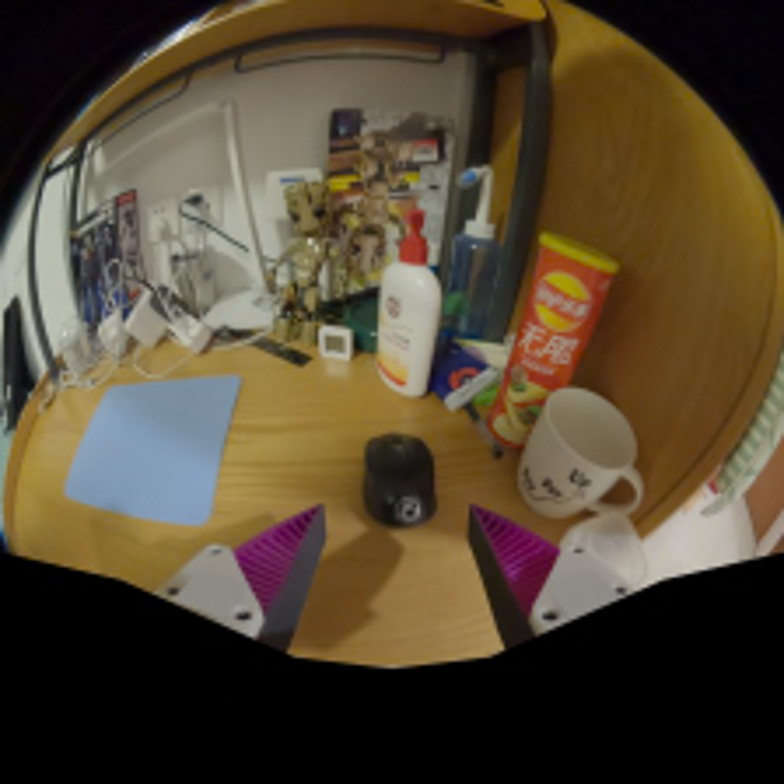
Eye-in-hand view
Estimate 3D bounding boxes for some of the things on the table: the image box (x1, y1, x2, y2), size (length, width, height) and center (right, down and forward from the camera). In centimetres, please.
- black computer mouse: [364, 434, 438, 528]; [7.8, 5.6, 3.8]; [0.6, 7.6, 24.8] cm

